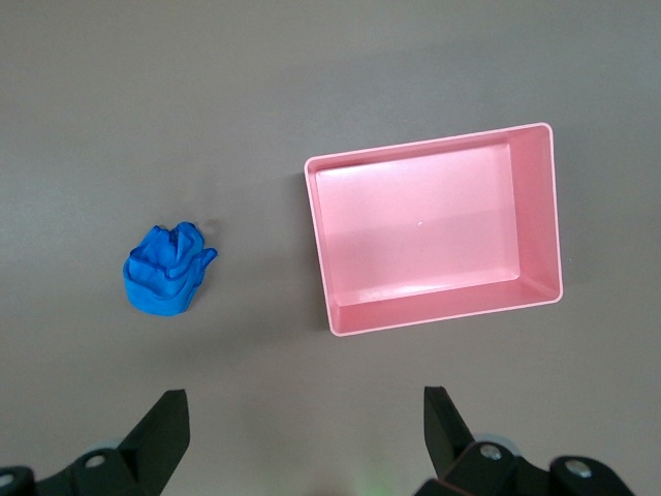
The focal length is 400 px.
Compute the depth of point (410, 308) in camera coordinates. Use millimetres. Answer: 596 mm
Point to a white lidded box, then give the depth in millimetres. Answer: can't see any white lidded box
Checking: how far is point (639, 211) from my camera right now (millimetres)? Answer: 625 mm
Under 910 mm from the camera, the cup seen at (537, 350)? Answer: cup not visible
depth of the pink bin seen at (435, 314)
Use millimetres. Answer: 559 mm
